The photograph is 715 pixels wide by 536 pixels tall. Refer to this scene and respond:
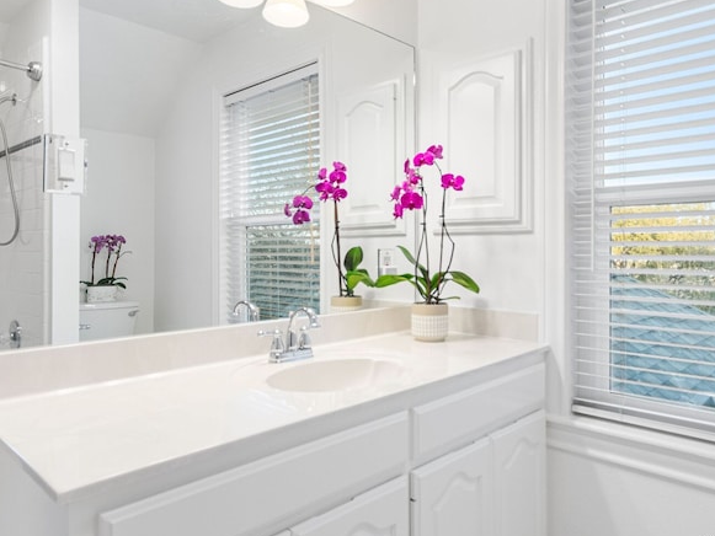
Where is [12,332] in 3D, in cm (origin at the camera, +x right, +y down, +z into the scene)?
(-74, 14, 113)

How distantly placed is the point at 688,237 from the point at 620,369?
1.52 feet

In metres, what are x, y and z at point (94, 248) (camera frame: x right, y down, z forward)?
(-0.63, -0.05, 1.26)

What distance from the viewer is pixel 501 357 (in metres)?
1.52

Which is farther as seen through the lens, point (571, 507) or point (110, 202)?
point (571, 507)

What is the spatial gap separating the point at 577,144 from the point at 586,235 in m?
0.30

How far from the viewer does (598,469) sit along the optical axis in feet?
5.36

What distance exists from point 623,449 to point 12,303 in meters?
1.68

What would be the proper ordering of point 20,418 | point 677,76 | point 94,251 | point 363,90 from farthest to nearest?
point 363,90 → point 677,76 → point 94,251 → point 20,418

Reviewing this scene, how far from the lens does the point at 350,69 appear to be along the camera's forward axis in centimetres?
182

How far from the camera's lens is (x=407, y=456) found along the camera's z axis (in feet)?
3.93

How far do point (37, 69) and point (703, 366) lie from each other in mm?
1878

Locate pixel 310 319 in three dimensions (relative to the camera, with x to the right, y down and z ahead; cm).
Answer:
(-14, 15, 157)

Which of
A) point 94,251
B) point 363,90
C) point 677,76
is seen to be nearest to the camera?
point 94,251

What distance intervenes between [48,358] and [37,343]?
1.6 inches

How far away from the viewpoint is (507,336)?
5.96 feet

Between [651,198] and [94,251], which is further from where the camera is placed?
[651,198]

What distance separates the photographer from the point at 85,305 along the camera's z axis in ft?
4.05

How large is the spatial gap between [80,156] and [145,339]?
1.52 feet

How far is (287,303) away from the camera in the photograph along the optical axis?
1650 mm

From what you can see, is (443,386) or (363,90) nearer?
(443,386)

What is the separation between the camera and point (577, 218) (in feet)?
5.61

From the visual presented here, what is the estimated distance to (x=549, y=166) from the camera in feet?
5.57
